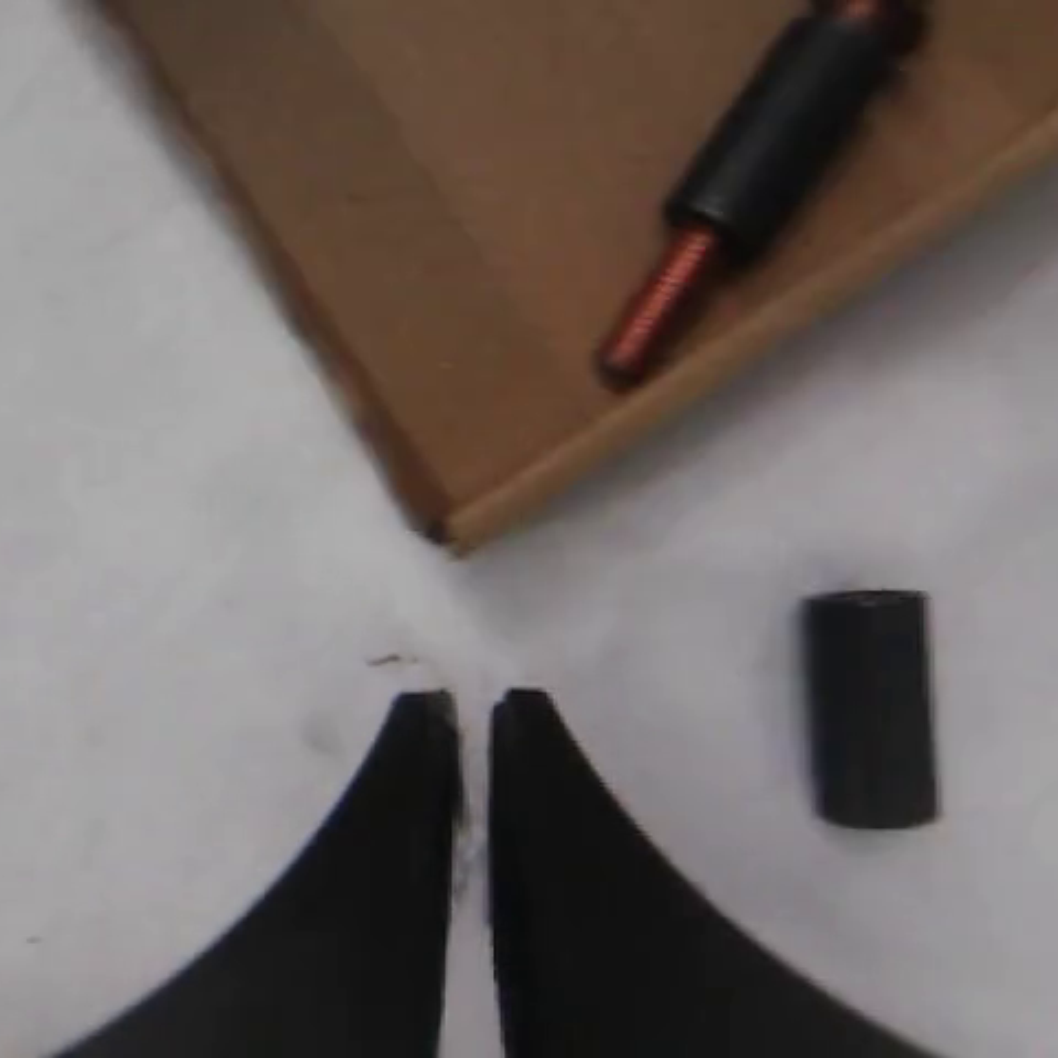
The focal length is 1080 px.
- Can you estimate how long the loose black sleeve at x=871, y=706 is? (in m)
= 0.04
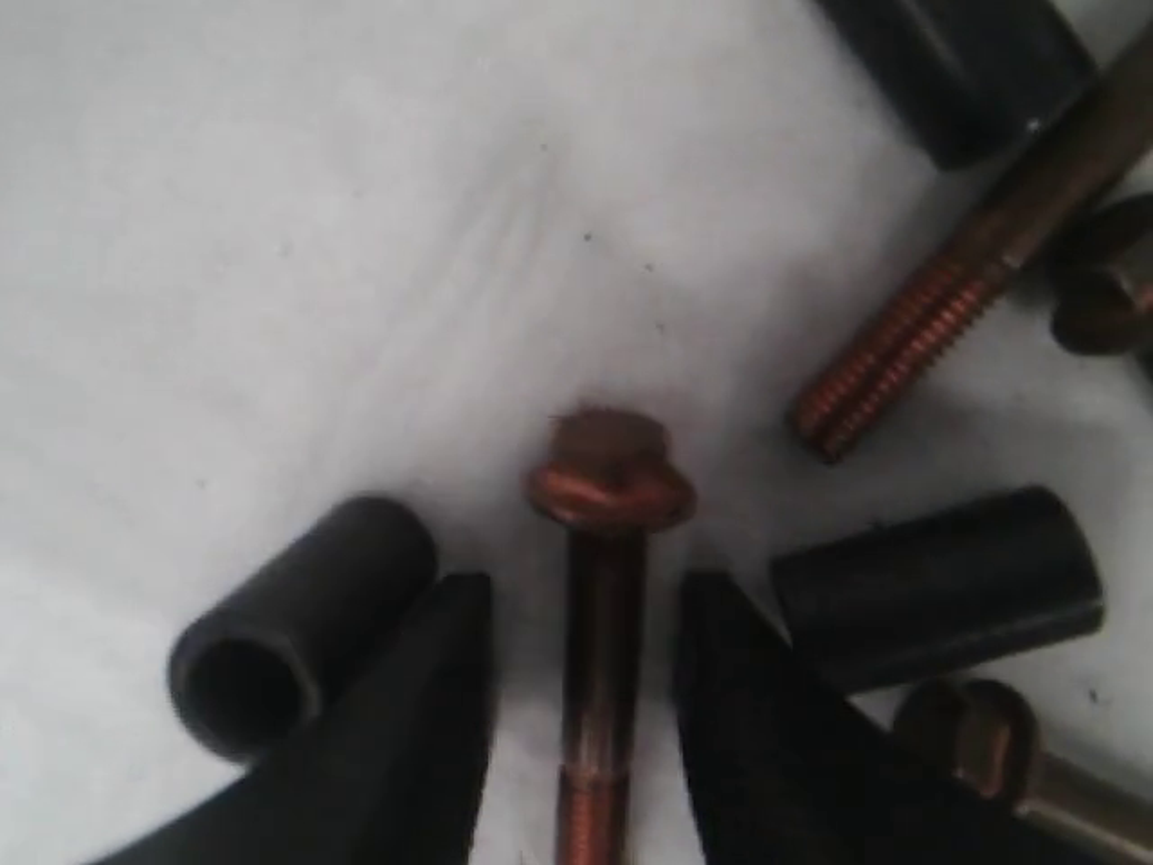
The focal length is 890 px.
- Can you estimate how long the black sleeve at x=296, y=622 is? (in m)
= 0.03
